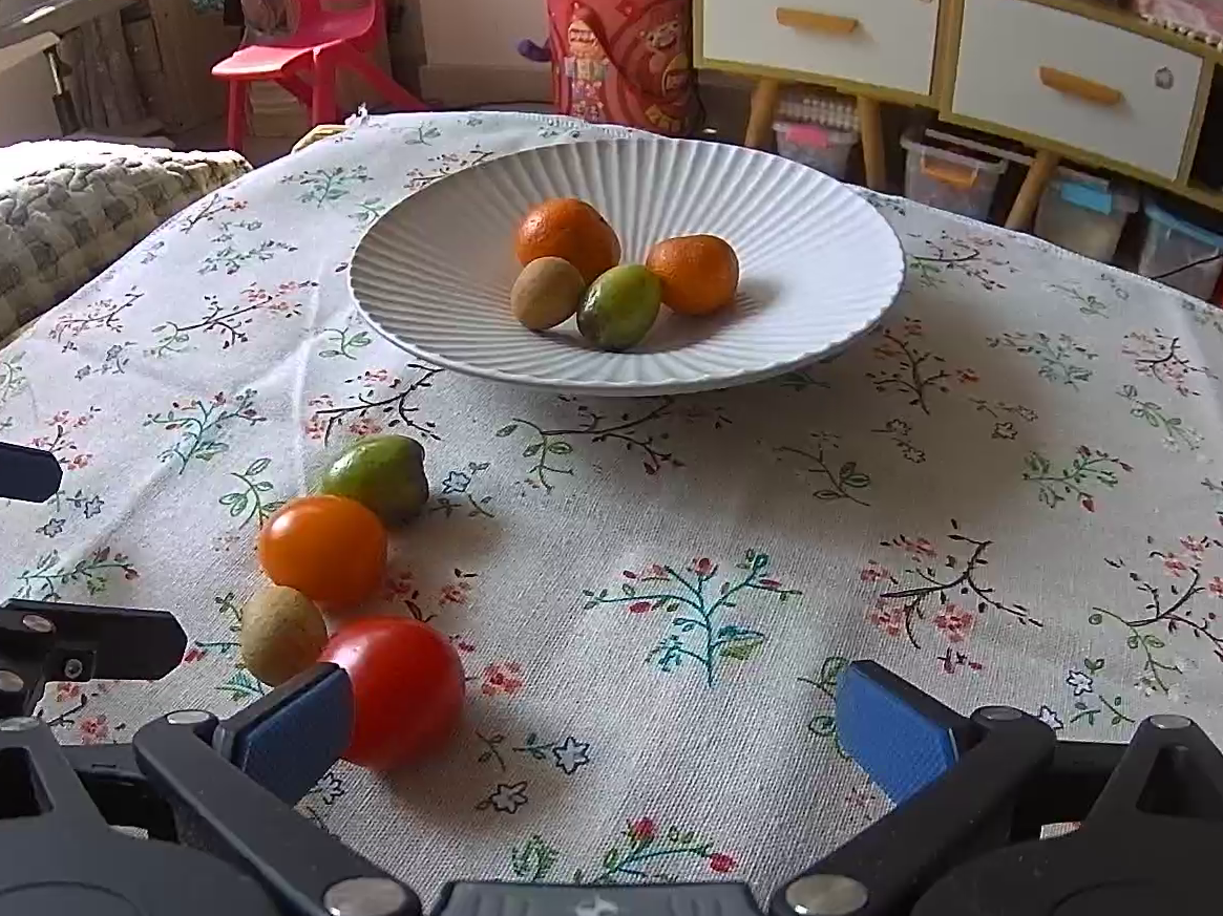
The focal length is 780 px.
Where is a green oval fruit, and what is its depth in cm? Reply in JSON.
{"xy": [381, 475], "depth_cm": 22.0}
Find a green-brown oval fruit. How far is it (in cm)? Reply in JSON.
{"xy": [619, 307], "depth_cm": 26.9}
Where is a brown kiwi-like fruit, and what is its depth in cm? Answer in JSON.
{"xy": [546, 292], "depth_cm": 27.4}
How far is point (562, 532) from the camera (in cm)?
22.8
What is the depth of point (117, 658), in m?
0.157
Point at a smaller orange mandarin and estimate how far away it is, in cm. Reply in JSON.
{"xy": [693, 274], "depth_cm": 27.9}
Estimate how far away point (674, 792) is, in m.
0.166
